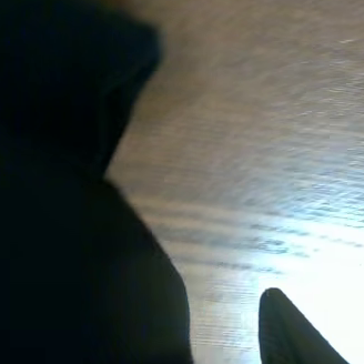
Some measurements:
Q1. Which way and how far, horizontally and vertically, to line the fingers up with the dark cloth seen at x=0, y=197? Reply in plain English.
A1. Aligning the claw with the dark cloth seen at x=0, y=197 in the end effector's frame takes 6.9 centimetres to the left and 1.7 centimetres up.

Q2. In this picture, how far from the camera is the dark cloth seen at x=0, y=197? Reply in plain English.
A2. The estimated depth of the dark cloth seen at x=0, y=197 from the camera is 11.3 centimetres.

